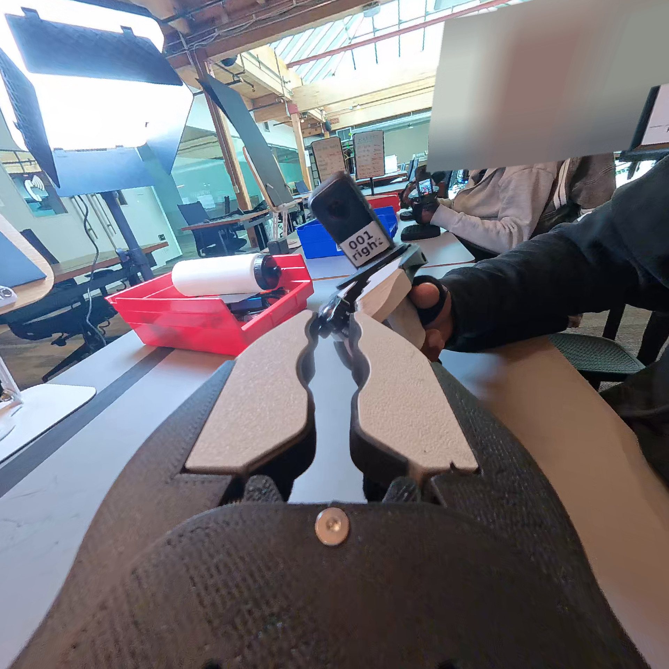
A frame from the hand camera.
(1) Looking at this photo, is the knob at pixel x=332, y=315 or the spot at pixel x=308, y=395 farther from where the picture was taken?
Solution: The knob at pixel x=332, y=315, by depth.
(2) Looking at this photo, is the spot at pixel x=335, y=29 or the spot at pixel x=406, y=462 farther from where the picture was taken?
Solution: The spot at pixel x=335, y=29, by depth.
(3) Looking at this photo, is the spot at pixel x=222, y=227 or the spot at pixel x=224, y=351 farther from where the picture was taken?
Solution: The spot at pixel x=222, y=227, by depth.
